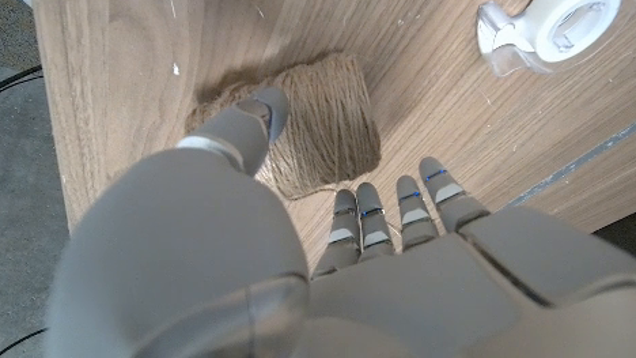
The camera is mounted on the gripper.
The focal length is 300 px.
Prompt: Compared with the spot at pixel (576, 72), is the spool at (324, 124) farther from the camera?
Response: No

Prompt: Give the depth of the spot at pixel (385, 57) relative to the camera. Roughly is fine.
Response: It's about 20 centimetres away.

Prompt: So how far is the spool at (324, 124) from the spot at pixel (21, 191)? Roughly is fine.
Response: My estimate is 115 centimetres.

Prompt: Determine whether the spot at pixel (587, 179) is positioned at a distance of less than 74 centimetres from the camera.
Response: Yes

